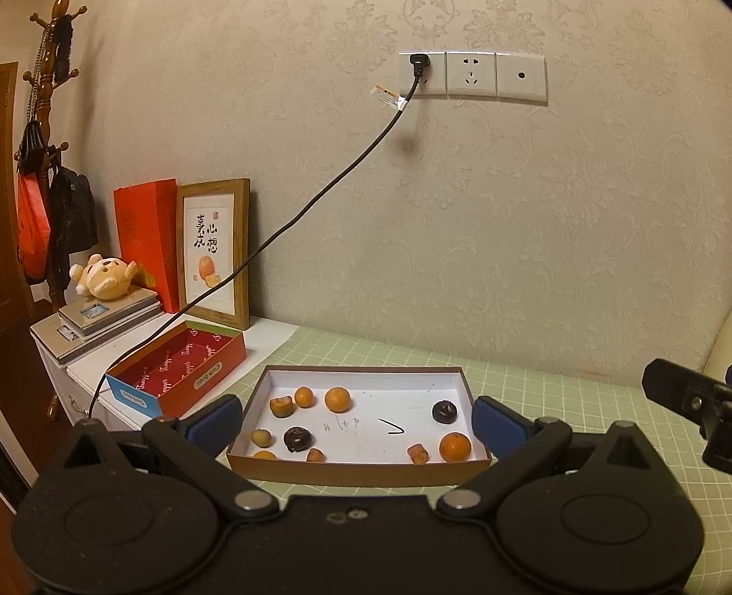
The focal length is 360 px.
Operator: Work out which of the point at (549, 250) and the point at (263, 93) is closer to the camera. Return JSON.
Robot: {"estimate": "point at (549, 250)"}
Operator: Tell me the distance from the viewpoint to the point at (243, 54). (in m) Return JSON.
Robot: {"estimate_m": 0.628}
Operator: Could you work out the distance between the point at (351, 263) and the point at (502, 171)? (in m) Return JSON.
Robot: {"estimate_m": 0.345}
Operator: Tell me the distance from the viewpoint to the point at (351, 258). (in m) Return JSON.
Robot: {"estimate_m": 0.709}
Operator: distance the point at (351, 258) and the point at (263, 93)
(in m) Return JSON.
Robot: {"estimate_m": 0.413}
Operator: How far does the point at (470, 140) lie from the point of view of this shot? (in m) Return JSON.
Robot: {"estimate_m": 0.542}
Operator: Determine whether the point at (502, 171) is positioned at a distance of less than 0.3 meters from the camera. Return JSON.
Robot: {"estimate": false}
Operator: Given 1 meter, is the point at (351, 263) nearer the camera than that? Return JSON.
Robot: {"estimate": true}
